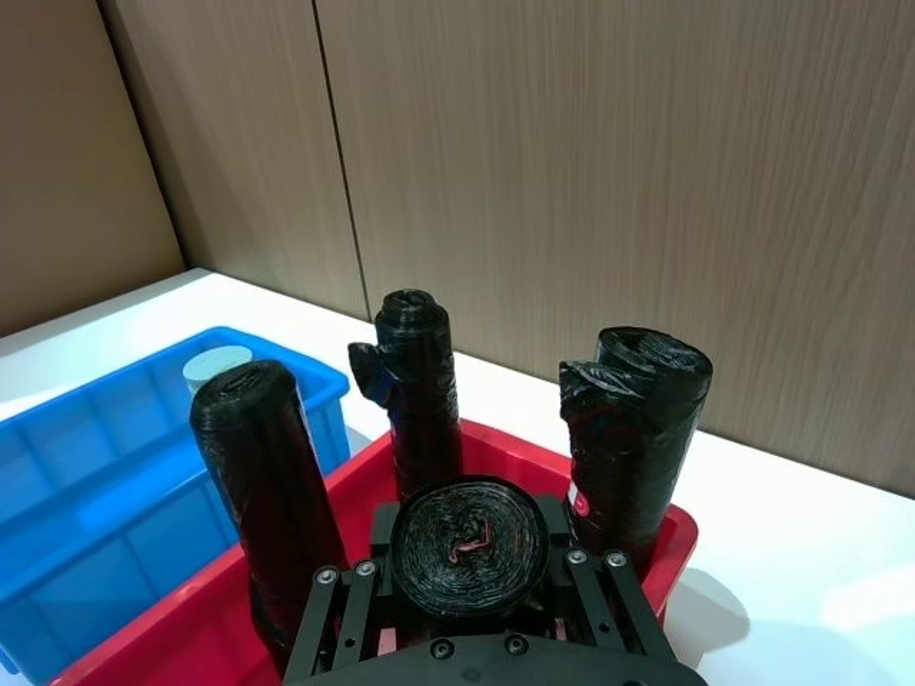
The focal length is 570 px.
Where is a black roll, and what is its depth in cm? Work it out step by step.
Location: (405, 372)
Opposite edges: (368, 398), (454, 389)
Apparent size = √((454 - 368)² + (398 - 389)²) = 86 px
True size ≈ 4.6 cm
Distance from the camera = focal length × true size / apparent size = 570 × 4.6 / 86 = 30.5 cm
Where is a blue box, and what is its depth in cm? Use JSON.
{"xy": [72, 515], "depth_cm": 39.3}
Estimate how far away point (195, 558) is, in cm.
33.4
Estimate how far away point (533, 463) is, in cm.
30.5
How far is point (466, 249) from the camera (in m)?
0.50
